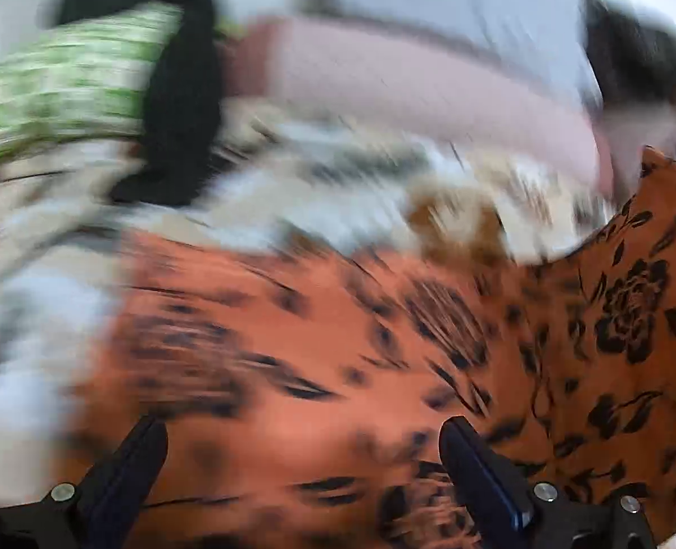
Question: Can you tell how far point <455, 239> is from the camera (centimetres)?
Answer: 34.9

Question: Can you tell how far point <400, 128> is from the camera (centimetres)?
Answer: 49.4

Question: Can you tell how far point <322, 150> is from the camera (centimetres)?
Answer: 42.3

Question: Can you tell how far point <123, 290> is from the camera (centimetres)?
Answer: 17.6

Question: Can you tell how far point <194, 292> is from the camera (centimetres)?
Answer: 19.2

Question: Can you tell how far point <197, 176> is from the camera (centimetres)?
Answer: 32.4

